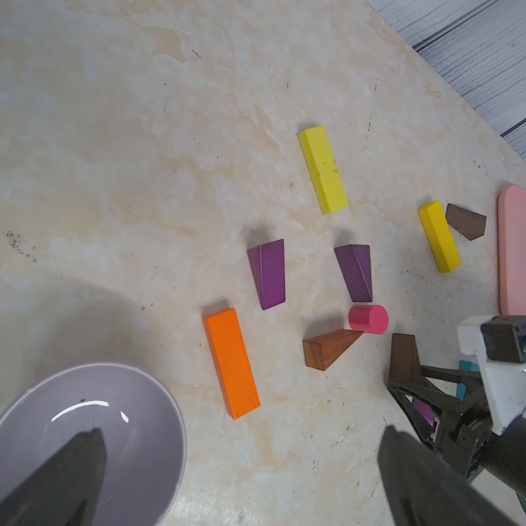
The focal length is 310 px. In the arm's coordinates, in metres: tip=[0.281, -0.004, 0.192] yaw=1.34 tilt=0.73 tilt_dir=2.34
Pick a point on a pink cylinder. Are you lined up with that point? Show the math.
Pink cylinder: at (368, 317)
Where the gripper would land if lowered straight down: (138, 357)
Gap right in the picture ~ 0.231 m
Gap up in the picture ~ 0.029 m
Picture right, in the arm's axes = (cos(yaw), sin(yaw)) = (cos(1.34), sin(1.34)) = (0.229, 0.973)
Picture up, in the arm's axes = (-sin(yaw), cos(yaw)) = (-0.973, 0.229)
Move = gap right * picture right + gap up * picture up = 0.231 * (0.229, 0.973) + 0.029 * (-0.973, 0.229) = (0.025, 0.231) m
Goal = tip + move = (0.281, -0.004) + (0.025, 0.231) = (0.306, 0.227) m
Distance to move = sqrt(0.025**2 + 0.231**2) = 0.232 m
Lined up (within 0.02 m)? 0.232 >= 0.02, so no
